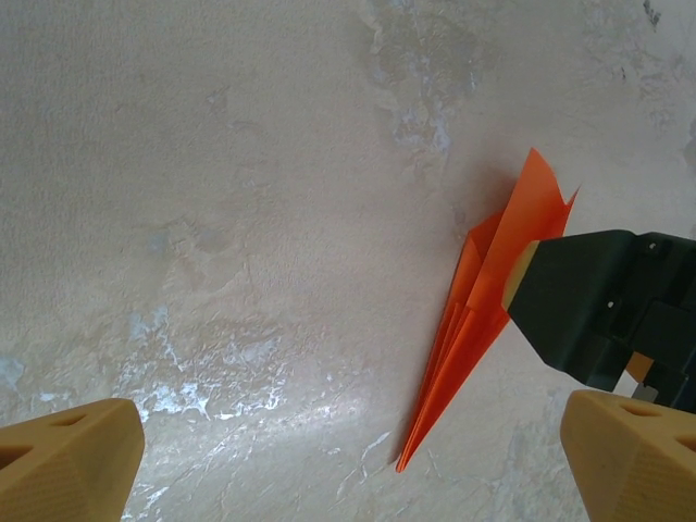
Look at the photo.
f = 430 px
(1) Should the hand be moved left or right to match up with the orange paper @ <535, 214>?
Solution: Right.
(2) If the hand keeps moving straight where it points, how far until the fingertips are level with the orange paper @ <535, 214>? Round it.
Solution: 18 centimetres.
